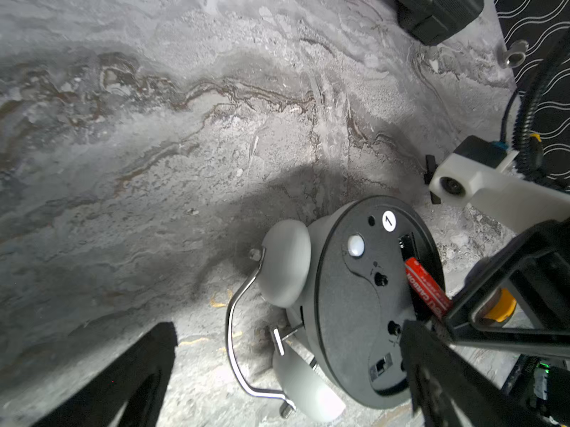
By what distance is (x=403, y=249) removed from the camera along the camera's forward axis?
16.2 cm

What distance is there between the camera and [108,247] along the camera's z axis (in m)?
0.130

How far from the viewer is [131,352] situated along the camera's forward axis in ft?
0.261

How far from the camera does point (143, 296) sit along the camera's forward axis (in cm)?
13.6

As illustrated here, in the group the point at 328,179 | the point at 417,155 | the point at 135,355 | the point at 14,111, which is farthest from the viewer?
the point at 417,155

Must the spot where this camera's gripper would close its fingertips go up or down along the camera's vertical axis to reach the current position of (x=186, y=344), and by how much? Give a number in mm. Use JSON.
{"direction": "down", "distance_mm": 25}

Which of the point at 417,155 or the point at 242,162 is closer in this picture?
the point at 242,162

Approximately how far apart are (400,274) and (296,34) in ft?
0.665

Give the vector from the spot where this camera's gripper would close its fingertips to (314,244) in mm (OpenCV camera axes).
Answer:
(14, -30, 35)

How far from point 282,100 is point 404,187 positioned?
6.18 inches

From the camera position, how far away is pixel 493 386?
0.063 meters

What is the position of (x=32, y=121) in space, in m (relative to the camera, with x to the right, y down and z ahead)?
(-0.126, -0.043, 0.120)

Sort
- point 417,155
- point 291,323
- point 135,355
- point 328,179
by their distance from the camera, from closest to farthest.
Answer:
point 135,355 < point 291,323 < point 328,179 < point 417,155

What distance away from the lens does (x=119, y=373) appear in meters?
0.072

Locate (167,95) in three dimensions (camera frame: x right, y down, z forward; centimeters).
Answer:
(-7.4, -7.1, 15.1)

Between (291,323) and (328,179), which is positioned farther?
(328,179)

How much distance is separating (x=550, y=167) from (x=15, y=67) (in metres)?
0.764

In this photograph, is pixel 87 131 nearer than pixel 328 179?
Yes

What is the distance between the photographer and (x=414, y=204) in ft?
0.849

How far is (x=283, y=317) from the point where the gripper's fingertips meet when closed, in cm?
7.9

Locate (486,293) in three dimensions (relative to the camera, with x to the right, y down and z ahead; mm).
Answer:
(124, 46, 146)

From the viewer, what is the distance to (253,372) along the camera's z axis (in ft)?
0.525

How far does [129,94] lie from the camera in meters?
0.141

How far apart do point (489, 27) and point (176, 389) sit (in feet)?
2.227

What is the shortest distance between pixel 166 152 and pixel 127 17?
81mm

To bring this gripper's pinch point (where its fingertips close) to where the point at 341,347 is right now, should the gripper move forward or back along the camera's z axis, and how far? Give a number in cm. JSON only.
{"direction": "forward", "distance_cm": 2.8}

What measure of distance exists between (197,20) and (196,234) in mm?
140
